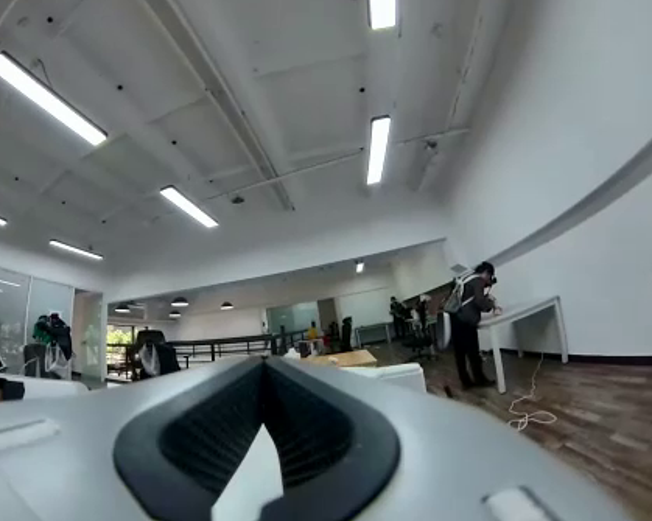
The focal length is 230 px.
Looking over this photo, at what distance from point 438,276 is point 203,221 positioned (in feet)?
14.592

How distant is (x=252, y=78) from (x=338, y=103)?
993 millimetres

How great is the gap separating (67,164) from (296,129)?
131.77 inches

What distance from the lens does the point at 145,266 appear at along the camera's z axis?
415.2cm

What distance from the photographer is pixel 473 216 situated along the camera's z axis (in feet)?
10.669

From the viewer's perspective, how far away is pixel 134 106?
1.650 meters

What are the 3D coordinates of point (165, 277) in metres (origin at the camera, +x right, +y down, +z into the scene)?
(-3.224, 0.405, 4.054)

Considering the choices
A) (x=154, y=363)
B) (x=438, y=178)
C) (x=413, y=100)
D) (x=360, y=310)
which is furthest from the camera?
(x=360, y=310)

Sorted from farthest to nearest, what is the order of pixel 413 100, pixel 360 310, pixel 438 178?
pixel 360 310 > pixel 438 178 > pixel 413 100

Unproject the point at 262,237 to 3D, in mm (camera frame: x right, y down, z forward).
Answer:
(-1158, -427, 4176)

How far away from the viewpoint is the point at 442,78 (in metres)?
2.098

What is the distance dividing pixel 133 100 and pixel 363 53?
2401 millimetres

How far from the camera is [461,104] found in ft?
7.578

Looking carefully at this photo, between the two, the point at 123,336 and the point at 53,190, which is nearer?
the point at 53,190

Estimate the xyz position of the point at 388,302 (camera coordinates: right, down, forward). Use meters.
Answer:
(1.444, 0.965, 5.510)

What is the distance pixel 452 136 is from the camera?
9.082 feet

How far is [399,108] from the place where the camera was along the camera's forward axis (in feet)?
8.188

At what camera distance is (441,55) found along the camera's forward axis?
1827mm

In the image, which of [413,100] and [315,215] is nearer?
[413,100]

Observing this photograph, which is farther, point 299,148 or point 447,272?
point 447,272

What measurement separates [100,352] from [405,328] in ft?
21.985

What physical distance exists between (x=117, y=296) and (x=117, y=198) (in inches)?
99.80

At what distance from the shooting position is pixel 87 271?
3.692m
